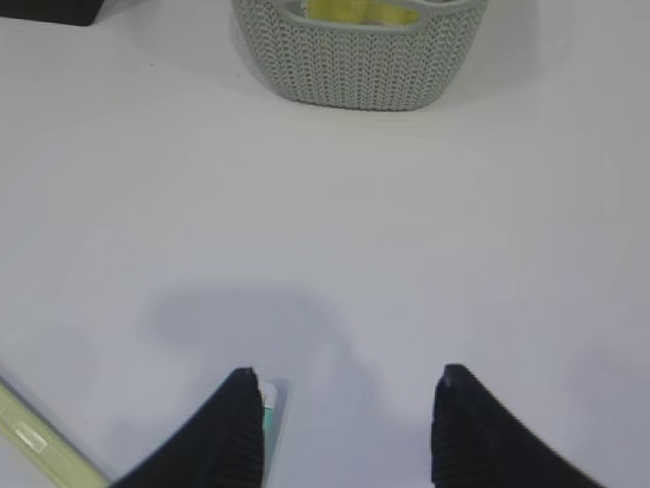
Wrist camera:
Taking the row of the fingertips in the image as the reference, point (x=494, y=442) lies below it.
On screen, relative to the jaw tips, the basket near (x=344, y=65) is higher.
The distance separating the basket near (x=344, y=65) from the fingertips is 25.5 cm.
